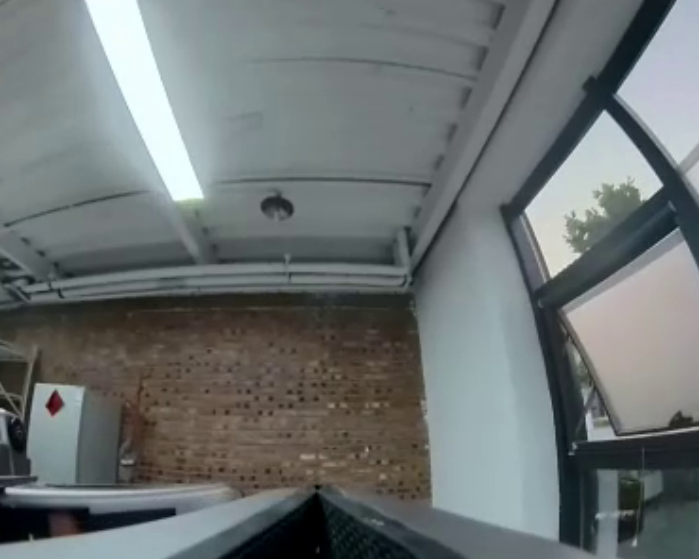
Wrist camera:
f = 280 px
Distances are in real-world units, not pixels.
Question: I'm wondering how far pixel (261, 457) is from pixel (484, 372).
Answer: 1.71m

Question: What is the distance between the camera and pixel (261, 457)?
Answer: 1.84m

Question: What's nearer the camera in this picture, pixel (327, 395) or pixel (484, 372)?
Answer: pixel (484, 372)

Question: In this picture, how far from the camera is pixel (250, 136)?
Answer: 1.63m

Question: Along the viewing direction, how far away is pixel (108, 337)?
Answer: 2.15m

